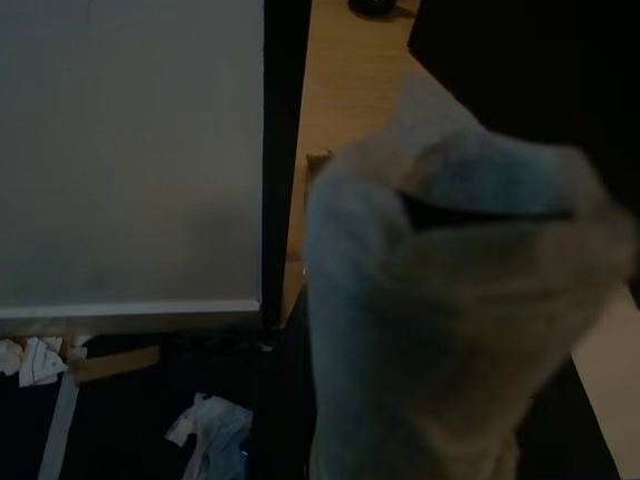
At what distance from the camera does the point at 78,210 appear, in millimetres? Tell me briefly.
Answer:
The point at 78,210 sits 497 mm from the camera.
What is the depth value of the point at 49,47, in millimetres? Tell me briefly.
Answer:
The point at 49,47 has a depth from the camera of 334 mm.
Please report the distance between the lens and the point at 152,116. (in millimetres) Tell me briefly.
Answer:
In camera coordinates, the point at 152,116 has a depth of 394 mm.
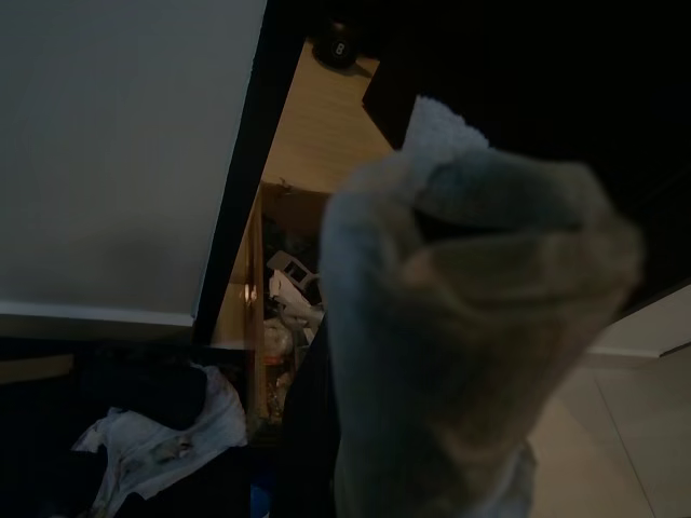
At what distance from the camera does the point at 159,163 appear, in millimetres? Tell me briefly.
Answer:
The point at 159,163 sits 414 mm from the camera.
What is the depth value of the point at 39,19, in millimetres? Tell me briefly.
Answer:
The point at 39,19 has a depth from the camera of 290 mm.
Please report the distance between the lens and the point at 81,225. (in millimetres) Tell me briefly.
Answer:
In camera coordinates, the point at 81,225 has a depth of 474 mm.
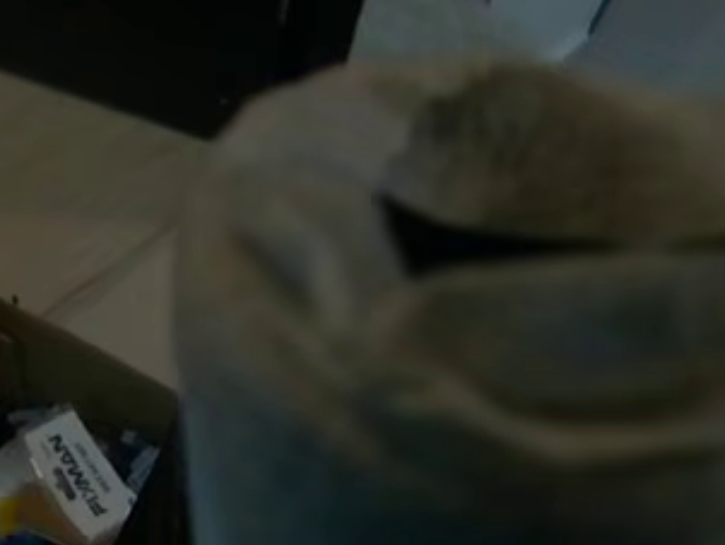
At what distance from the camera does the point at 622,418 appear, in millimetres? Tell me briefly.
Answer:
The point at 622,418 sits 82 mm from the camera.
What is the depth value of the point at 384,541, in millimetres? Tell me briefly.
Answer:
The point at 384,541 has a depth from the camera of 80 mm.
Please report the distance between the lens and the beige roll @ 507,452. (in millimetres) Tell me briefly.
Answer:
In camera coordinates, the beige roll @ 507,452 has a depth of 78 mm.
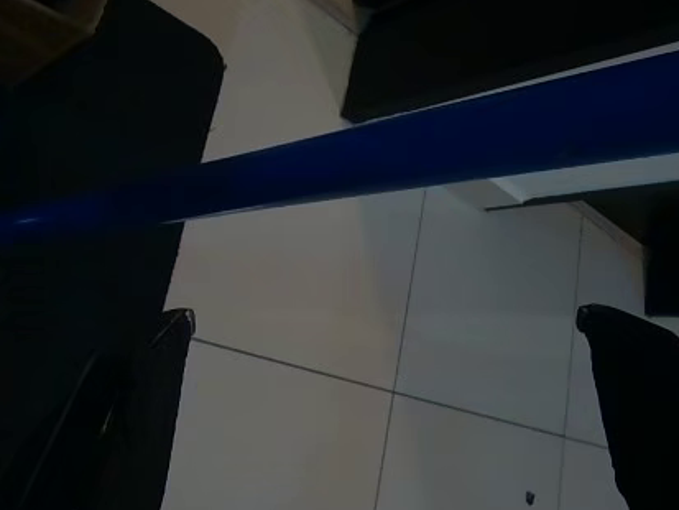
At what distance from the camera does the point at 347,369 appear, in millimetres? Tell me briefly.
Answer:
The point at 347,369 sits 887 mm from the camera.
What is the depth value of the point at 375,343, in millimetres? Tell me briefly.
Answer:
The point at 375,343 has a depth from the camera of 914 mm.
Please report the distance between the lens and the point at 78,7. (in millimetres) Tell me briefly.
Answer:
In camera coordinates, the point at 78,7 has a depth of 482 mm.
